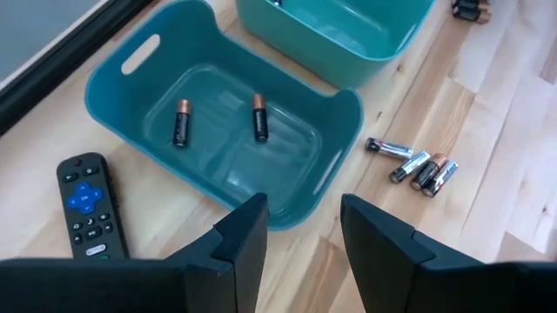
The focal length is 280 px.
> Along the tool's pointing axis, how far past the tip is the blue button at pixel 87,204?
Options: 21.0 cm | 66.3 cm | 37.3 cm | 11.8 cm
11.8 cm
> Relative to the hand, does the blue button at pixel 87,204 fall on the left or right?
Options: left | right
left
